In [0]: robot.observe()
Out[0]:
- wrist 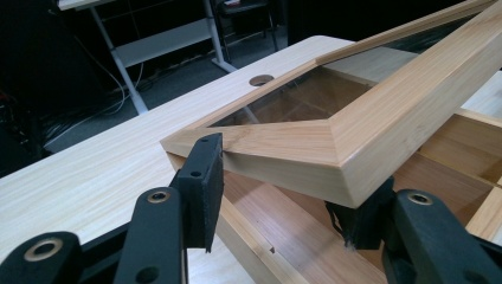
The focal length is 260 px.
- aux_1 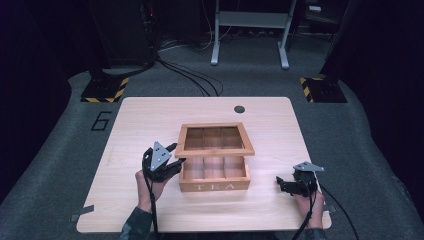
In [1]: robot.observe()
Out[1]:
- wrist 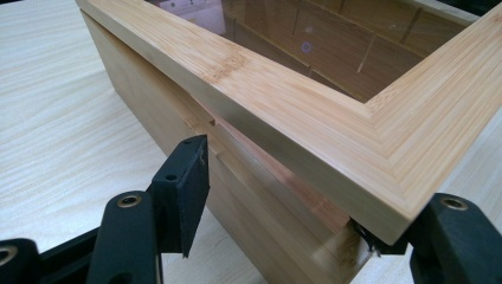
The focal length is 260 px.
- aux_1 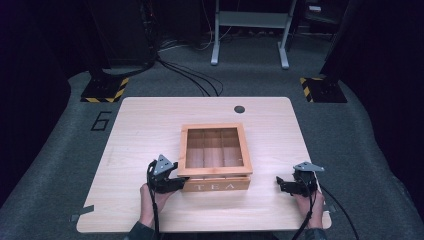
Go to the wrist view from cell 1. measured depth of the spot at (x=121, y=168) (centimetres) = 18.7
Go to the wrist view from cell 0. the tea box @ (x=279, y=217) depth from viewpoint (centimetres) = 26.6
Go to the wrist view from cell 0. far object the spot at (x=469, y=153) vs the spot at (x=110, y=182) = spot at (x=110, y=182)
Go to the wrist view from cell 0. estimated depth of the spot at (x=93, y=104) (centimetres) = 187.0
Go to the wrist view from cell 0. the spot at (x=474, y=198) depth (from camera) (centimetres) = 18.5
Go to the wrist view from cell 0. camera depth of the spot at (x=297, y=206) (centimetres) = 27.4
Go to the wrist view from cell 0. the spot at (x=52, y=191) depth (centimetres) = 35.2
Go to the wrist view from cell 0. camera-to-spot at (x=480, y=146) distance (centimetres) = 22.8
